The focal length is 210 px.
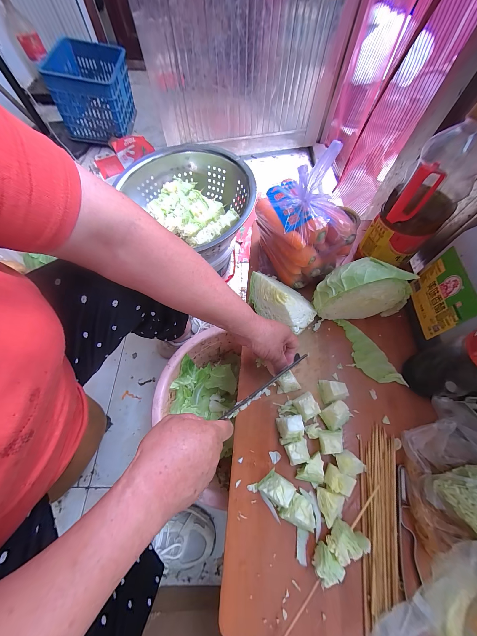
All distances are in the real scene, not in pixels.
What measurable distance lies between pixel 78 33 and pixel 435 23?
5.778 feet

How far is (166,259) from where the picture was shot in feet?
0.793

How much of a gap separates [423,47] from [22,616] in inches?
70.27

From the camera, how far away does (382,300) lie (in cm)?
38.3

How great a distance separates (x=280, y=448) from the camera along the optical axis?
35.9 centimetres

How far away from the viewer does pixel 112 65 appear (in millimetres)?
1047

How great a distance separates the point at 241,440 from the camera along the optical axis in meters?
0.370

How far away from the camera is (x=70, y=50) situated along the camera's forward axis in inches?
39.93

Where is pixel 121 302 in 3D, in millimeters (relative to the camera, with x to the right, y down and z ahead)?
(-165, -22, 303)

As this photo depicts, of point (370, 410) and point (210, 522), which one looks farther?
point (210, 522)

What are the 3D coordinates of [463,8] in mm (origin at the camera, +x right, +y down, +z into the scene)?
(814, -1118, 776)

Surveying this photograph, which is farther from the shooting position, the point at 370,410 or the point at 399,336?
the point at 399,336

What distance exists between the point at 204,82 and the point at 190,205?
0.677 meters

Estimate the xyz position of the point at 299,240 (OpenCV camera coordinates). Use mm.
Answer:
(107, -135, 375)

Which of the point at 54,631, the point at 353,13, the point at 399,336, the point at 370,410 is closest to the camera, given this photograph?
the point at 54,631

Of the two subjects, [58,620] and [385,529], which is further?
[385,529]

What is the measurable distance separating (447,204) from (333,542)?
53.6 cm

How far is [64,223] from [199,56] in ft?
3.269

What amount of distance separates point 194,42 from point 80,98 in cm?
63.9

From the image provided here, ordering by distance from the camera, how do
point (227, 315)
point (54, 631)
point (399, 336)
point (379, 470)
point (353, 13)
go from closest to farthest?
point (54, 631) < point (227, 315) < point (379, 470) < point (399, 336) < point (353, 13)

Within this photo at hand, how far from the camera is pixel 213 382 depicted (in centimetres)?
57.3

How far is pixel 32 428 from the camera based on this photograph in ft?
0.601

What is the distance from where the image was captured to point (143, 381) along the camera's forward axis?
0.669 meters
